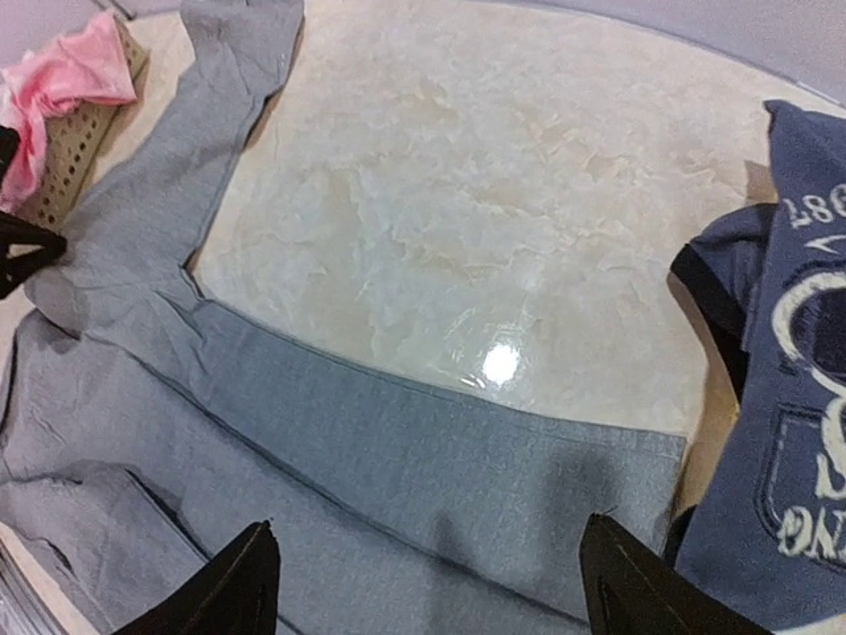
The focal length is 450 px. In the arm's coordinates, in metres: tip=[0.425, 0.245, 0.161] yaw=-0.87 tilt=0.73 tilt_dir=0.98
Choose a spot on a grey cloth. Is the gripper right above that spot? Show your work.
Grey cloth: pixel (386, 479)
Where the gripper would land: (494, 480)
Offset right in the image ≈ -0.062 m
Offset up in the image ≈ 0.001 m
Image right, in the arm's axes = (cos(yaw), sin(yaw)) = (cos(-0.87), sin(-0.87)) = (0.645, -0.764)
Image up, in the arm's axes = (-sin(yaw), cos(yaw)) = (0.764, 0.645)
Move = offset right × image right + offset up × image up = -0.062 × (0.645, -0.764) + 0.001 × (0.764, 0.645) = (-0.039, 0.048) m
New position = tip + move = (0.425, 0.245) + (-0.039, 0.048) = (0.386, 0.293) m
Distance to move = √((-0.039)² + 0.048²) = 0.062 m
Lined up (within 0.02 m)? 0.062 ≥ 0.02, so no
